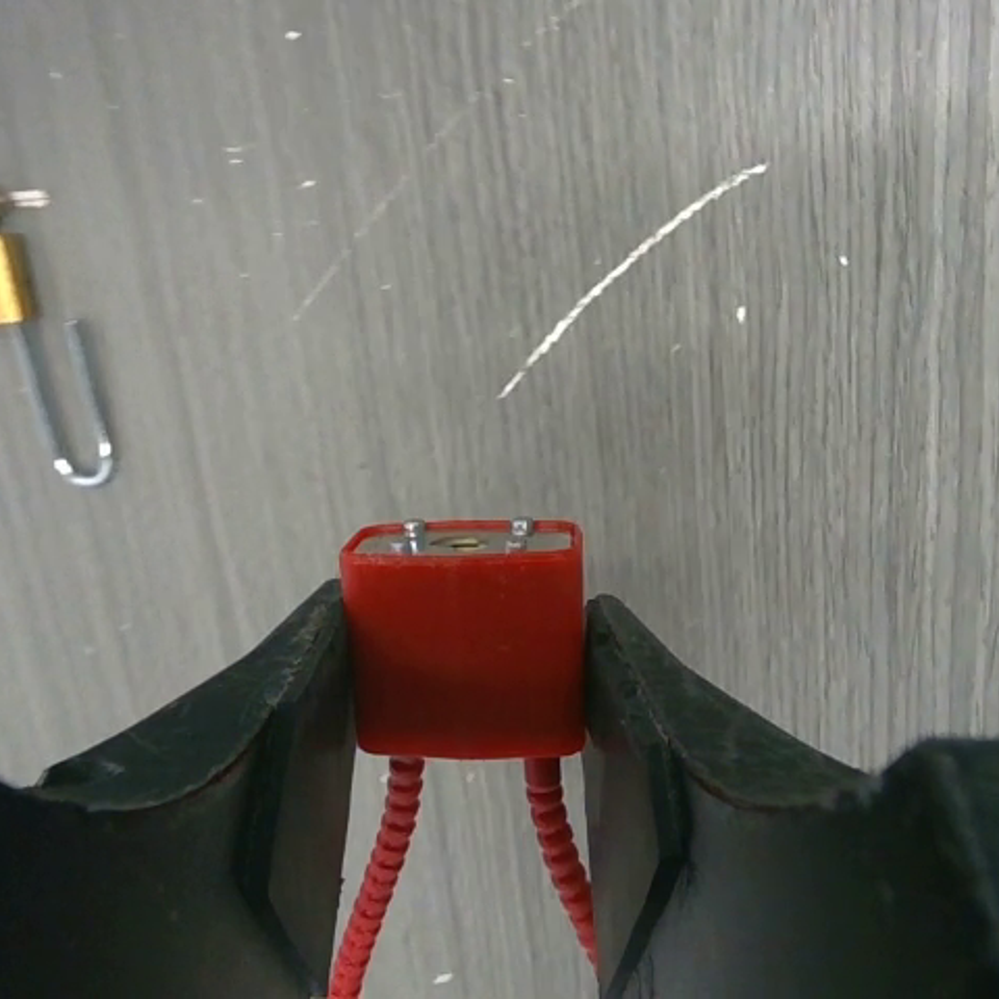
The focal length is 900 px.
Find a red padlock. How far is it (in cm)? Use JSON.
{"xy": [460, 587], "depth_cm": 12.2}
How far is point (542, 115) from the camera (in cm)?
20.2
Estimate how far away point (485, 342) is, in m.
0.223
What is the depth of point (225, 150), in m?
0.235
